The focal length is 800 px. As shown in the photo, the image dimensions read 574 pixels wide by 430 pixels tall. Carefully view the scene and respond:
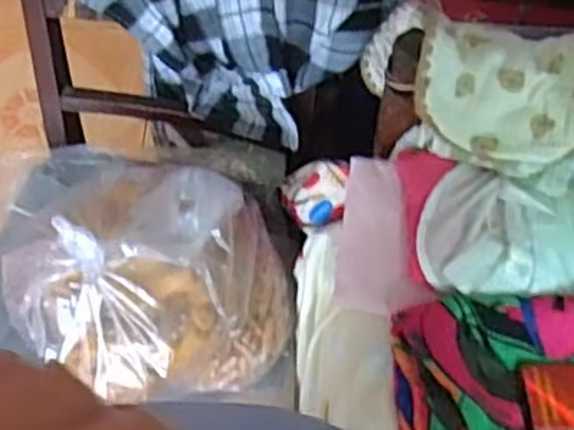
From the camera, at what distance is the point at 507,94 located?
72.6 cm

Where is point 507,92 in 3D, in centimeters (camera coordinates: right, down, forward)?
(19.5, -11.1, 72.6)

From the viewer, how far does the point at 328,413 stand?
0.824 m

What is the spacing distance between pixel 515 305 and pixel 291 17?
1.147 feet

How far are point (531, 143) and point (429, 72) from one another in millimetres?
112

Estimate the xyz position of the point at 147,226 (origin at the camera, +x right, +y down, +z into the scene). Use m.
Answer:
(-0.139, 0.010, 0.791)

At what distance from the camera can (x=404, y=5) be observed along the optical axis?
840mm

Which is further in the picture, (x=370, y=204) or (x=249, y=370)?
(x=249, y=370)

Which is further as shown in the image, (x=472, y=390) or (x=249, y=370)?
(x=249, y=370)

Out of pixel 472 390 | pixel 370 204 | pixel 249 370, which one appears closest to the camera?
pixel 472 390

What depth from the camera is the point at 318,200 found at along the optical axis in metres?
0.882

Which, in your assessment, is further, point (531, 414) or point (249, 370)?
point (249, 370)

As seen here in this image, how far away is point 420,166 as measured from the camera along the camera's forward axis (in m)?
0.776

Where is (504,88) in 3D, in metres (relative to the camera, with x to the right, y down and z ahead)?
(0.193, -0.115, 0.726)

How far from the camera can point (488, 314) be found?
0.739m

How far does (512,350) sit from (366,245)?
159 millimetres

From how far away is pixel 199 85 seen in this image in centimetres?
95.8

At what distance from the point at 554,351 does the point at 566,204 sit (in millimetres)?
133

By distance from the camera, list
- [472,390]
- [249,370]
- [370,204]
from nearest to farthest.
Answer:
[472,390]
[370,204]
[249,370]

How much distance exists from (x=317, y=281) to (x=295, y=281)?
0.066 metres

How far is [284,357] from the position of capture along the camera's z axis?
929mm

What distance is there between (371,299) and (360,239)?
0.192 ft

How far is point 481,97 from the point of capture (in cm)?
72.8
